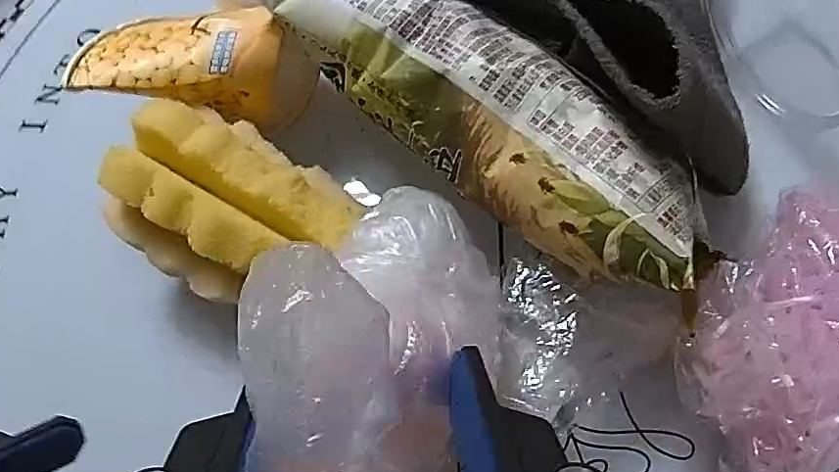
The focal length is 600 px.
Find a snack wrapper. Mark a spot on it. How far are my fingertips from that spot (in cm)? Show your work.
Where the fingertips would meet: at (370, 385), depth ≈ 12.9 cm
Snack wrapper: at (462, 89), depth ≈ 15.3 cm
Ahead = object depth - fingertip depth = 15.3 - 12.9 = 2.4 cm
Right of the fingertips ≈ 2.4 cm
Down from the fingertips ≈ -7.0 cm
Straight-line distance = sqrt(ahead^2 + right^2 + down^2) = sqrt(2.4^2 + 2.4^2 + (-7.0)^2) = 7.8 cm
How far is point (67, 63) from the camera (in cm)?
31.8
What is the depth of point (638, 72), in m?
0.13
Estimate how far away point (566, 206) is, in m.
0.14
